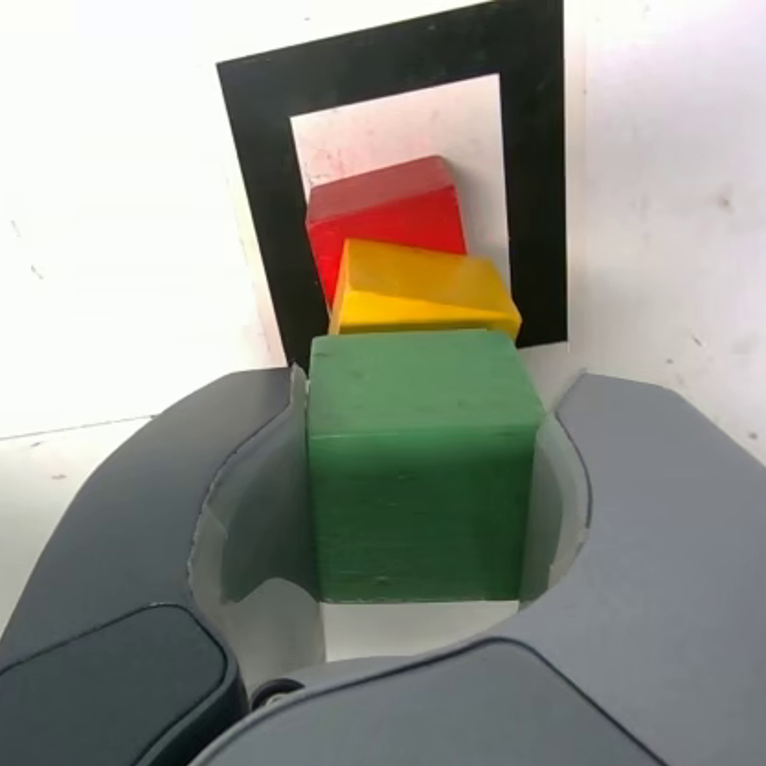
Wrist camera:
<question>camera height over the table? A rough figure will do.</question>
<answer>It's 23 cm up.</answer>
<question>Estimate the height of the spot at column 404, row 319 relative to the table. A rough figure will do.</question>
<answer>Its height is 8 cm.</answer>
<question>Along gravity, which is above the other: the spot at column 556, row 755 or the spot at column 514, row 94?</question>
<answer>It's the spot at column 556, row 755.</answer>
